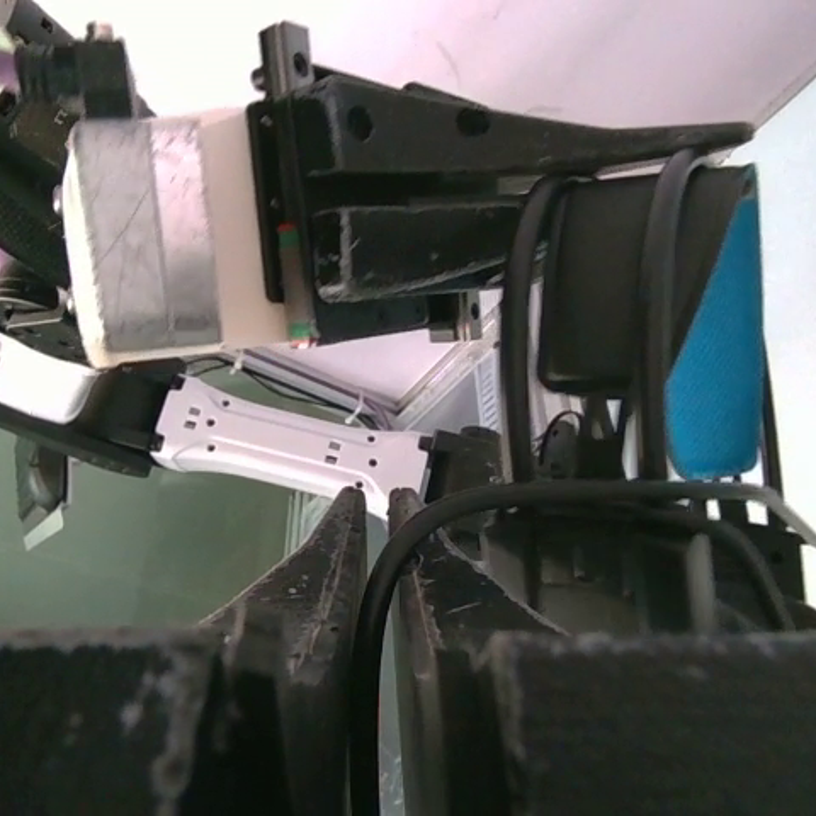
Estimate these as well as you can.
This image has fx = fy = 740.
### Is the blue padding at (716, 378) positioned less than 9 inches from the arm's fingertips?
Yes.

